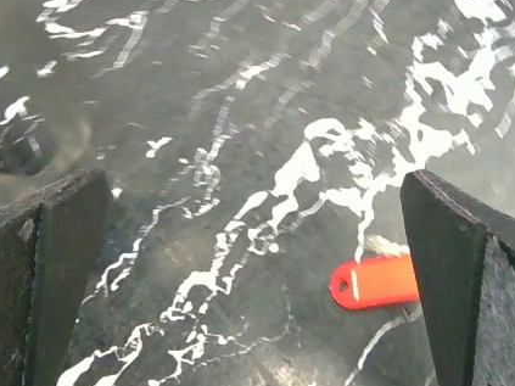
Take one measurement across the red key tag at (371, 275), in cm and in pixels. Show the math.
Physical size ≈ 2.2 cm
Endpoints: (369, 258), (376, 306)
Size in the image = √((376 − 369)² + (306 − 258)²) = 49 px
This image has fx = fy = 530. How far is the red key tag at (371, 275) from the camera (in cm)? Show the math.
Depth = focal length × physical size ÷ size in the image = 530 × 2.2 ÷ 49 = 23.8 cm
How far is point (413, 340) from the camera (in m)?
0.24
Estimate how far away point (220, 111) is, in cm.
30.5
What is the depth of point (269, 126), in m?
0.29
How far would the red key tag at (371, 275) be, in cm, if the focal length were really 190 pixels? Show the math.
Depth = focal length × physical size ÷ size in the image = 190 × 2.2 ÷ 49 = 8.5 cm
